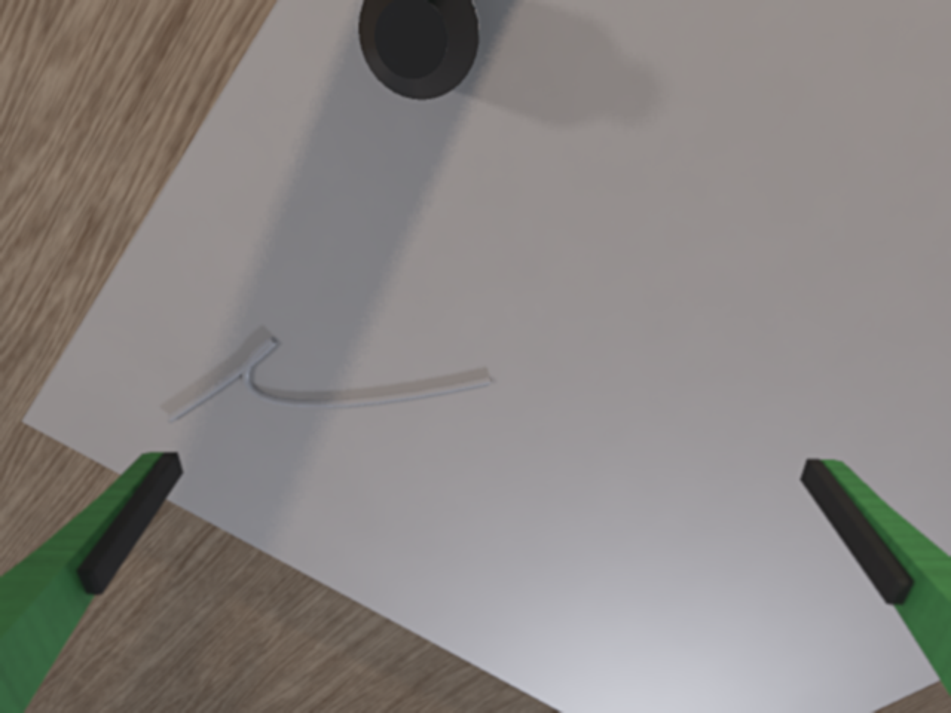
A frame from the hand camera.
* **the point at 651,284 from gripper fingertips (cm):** 35.9
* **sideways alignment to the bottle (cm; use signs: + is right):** -2.8
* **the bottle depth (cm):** 25.1
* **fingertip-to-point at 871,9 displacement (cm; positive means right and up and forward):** (21.9, 7.3, 32.0)
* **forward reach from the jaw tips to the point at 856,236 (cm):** 32.4
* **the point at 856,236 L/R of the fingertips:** right
